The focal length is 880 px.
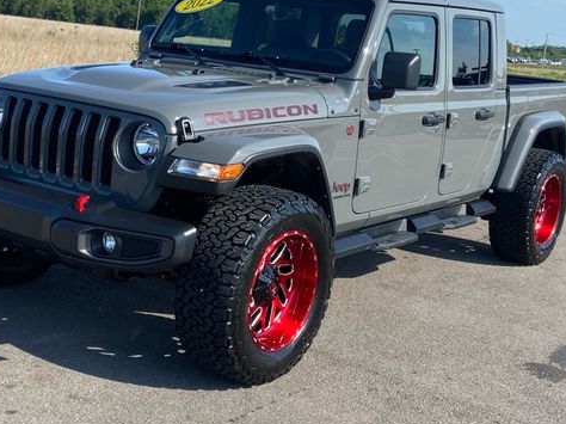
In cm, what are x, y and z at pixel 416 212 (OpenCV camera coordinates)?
(86, 0, 569)

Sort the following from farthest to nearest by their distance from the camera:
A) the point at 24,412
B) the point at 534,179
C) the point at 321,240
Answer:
1. the point at 534,179
2. the point at 321,240
3. the point at 24,412

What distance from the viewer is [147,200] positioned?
3.93 m

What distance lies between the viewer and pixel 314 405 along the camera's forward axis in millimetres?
4022

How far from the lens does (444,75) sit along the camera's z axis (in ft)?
18.6

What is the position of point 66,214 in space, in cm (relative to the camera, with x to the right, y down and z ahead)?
(-96, 1, 384)

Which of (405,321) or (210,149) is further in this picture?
(405,321)

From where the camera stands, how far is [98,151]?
4004 millimetres

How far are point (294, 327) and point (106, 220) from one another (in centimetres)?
118

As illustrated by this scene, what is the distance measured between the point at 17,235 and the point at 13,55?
9.64m

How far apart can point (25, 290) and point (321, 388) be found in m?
2.00

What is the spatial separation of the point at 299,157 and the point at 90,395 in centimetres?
153

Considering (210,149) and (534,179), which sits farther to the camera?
(534,179)

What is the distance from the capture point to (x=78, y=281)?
5421mm

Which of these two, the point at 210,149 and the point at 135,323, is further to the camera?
the point at 135,323

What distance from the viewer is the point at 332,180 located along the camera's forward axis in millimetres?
4705

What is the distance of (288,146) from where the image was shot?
4.15 meters

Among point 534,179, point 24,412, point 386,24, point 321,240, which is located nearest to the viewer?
point 24,412

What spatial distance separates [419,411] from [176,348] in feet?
4.20

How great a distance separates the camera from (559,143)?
7305mm

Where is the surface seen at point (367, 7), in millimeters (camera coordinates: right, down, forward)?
(494, -1198, 5124)

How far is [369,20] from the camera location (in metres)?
5.06

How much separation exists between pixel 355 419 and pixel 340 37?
2267mm
